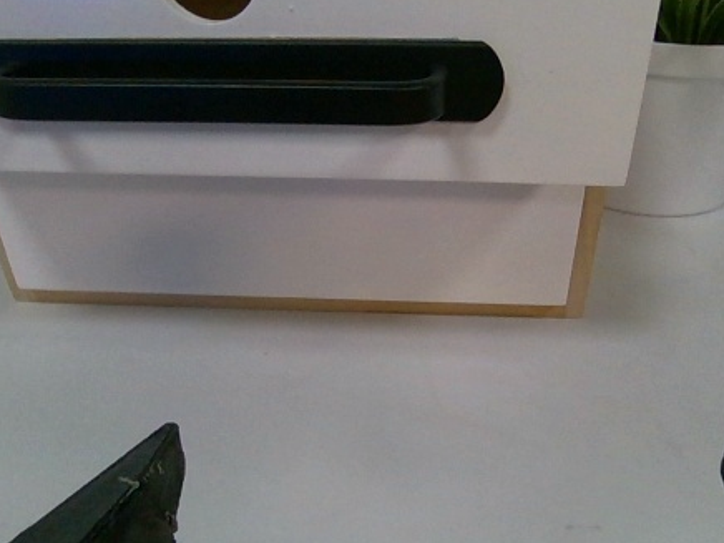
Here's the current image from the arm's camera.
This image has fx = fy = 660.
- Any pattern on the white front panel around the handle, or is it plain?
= It's plain white with no printed pattern, just a round cutout at the top.
- I'd like the distance from the camera to the table at (402, 401). Give it in inches. A rough figure will do.
= 13
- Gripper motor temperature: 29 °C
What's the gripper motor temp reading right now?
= 29 °C
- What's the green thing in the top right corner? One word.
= Plant
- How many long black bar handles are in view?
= There is one black bar handle.
